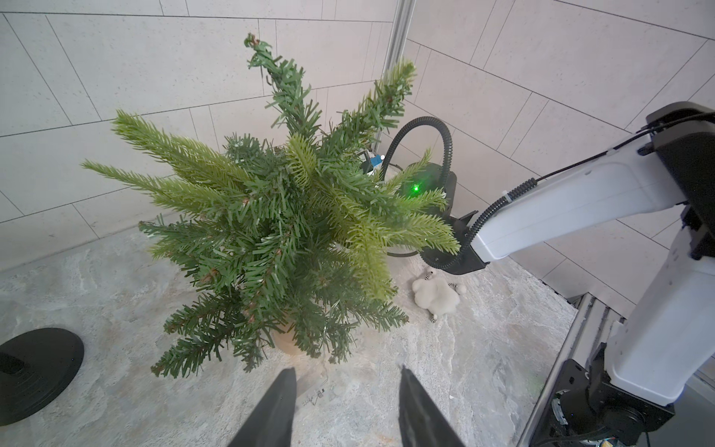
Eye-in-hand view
> How far should I advance the hand so its fingertips are level with the fluffy white toy near (435,293), in millimeters? Roughly is fine. Answer in JSON.
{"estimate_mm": 330}
> Tell me if the fluffy white toy near (435,293) is further right than the fingers. Answer in JSON.
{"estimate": true}
